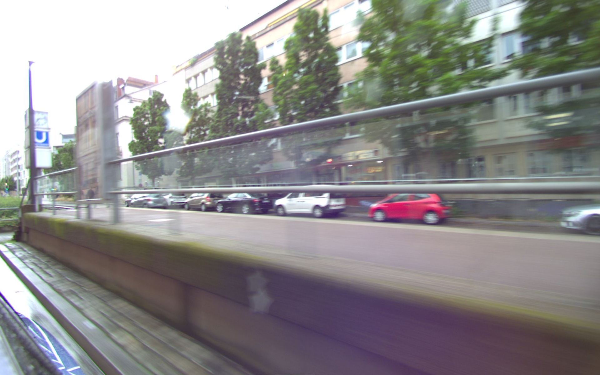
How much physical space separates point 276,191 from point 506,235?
6.67ft

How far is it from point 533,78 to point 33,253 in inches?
356

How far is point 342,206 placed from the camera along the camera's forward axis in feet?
56.8

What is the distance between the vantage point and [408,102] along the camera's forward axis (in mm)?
1641

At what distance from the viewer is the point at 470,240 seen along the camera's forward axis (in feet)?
26.2

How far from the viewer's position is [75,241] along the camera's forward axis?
17.8 ft

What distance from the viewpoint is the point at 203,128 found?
3311cm

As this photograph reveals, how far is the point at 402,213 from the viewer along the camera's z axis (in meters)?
13.9

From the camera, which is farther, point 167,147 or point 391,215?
point 391,215

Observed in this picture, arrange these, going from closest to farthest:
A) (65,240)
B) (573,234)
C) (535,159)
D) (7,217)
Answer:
(535,159), (573,234), (65,240), (7,217)

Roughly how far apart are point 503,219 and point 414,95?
14526 millimetres

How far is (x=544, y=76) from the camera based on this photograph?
4.15 ft

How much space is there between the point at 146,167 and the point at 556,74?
37.9 metres

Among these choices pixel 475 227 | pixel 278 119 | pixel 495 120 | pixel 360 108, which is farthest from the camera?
pixel 495 120

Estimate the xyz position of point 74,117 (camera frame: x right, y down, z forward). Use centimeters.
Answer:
(-385, -117, 544)

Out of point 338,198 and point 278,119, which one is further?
point 338,198

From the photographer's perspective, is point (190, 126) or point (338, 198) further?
point (190, 126)

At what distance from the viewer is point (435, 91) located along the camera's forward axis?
1505mm

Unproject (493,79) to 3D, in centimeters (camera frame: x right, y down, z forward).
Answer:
(87, -46, 137)

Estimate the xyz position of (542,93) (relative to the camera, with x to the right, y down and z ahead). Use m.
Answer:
(1.00, -0.37, 1.27)

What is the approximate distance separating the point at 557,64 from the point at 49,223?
7612 millimetres

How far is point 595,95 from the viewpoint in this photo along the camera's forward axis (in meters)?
10.2

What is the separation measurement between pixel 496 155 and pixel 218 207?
58.7ft
